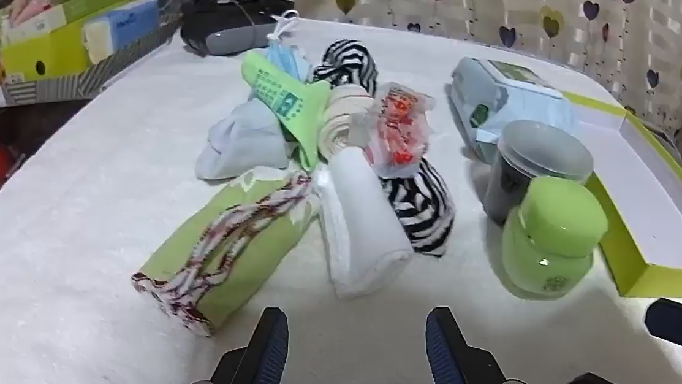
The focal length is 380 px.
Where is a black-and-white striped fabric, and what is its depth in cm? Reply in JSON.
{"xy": [421, 200], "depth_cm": 23.2}
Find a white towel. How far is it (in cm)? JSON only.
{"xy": [366, 242], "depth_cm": 20.1}
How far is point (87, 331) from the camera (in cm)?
16.7
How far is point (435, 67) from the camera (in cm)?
47.9
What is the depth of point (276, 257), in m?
0.209
